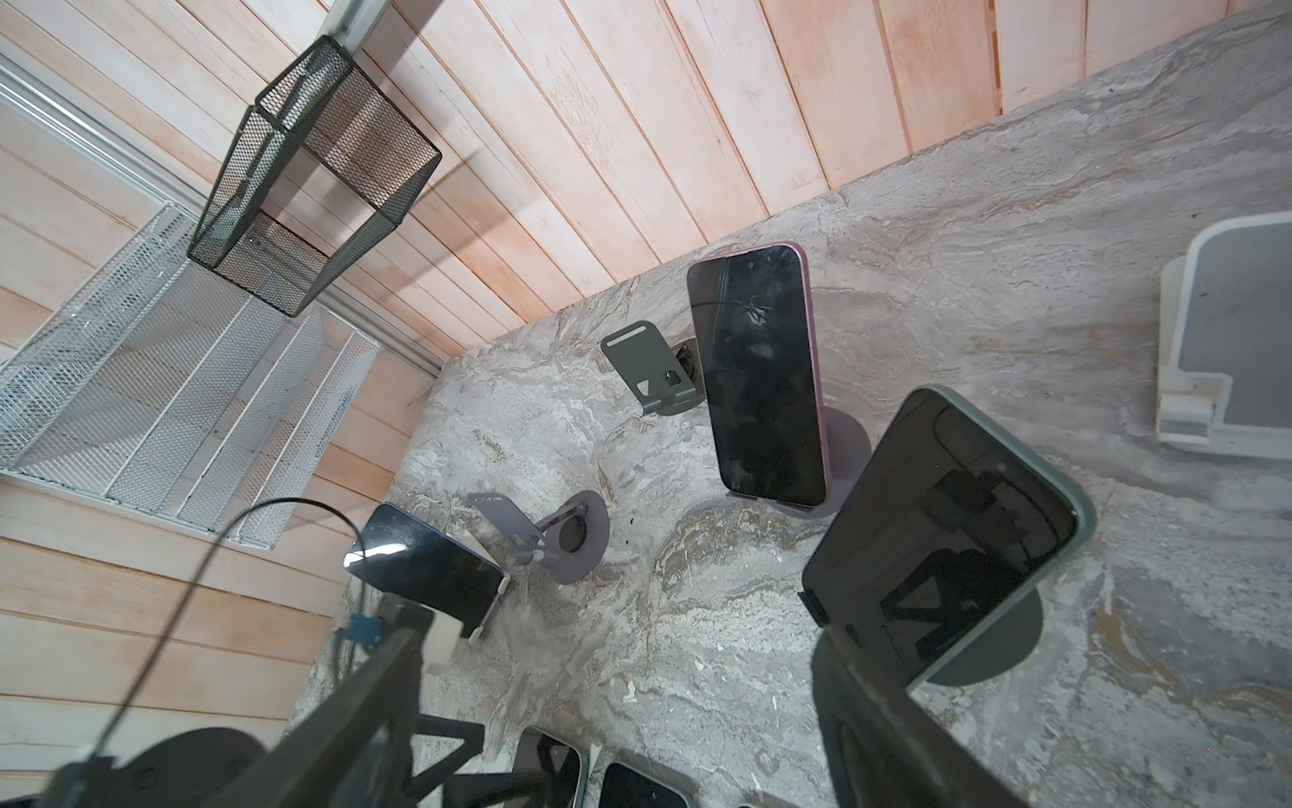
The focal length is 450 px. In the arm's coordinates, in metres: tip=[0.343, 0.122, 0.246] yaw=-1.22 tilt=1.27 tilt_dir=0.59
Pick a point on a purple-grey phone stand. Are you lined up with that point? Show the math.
Purple-grey phone stand: pixel (576, 548)
Spot straight below the gripper: (888, 746)
Offset right in the picture ≈ -0.219 m
Offset up in the picture ≈ 0.159 m
Picture right, in the arm's axes = (cos(yaw), sin(yaw)) = (cos(-1.22), sin(-1.22)) = (0.344, -0.939)
Picture up, in the arm's axes = (-sin(yaw), cos(yaw)) = (0.939, 0.344)
Move = offset right · picture right + offset up · picture up = -0.219 · (0.344, -0.939) + 0.159 · (0.939, 0.344) = (0.074, 0.260) m
Goal = tip + move = (0.343, 0.122) + (0.074, 0.260) = (0.417, 0.382) m
Distance to move = √(0.074² + 0.260²) = 0.270 m
Lined up (within 0.02 m)? 0.270 ≥ 0.02, so no
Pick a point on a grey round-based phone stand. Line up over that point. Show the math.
Grey round-based phone stand: pixel (1002, 646)
Spot straight below the gripper: (888, 746)
Offset right in the picture ≈ 0.066 m
Offset up in the picture ≈ 0.033 m
Picture right, in the arm's axes = (cos(yaw), sin(yaw)) = (cos(-1.22), sin(-1.22)) = (0.344, -0.939)
Picture up, in the arm's axes = (-sin(yaw), cos(yaw)) = (0.939, 0.344)
Move = offset right · picture right + offset up · picture up = 0.066 · (0.344, -0.939) + 0.033 · (0.939, 0.344) = (0.054, -0.051) m
Goal = tip + move = (0.343, 0.122) + (0.054, -0.051) = (0.397, 0.071) m
Distance to move = √(0.054² + (-0.051)²) = 0.074 m
Already lined up (within 0.02 m)? 0.074 ≥ 0.02, so no
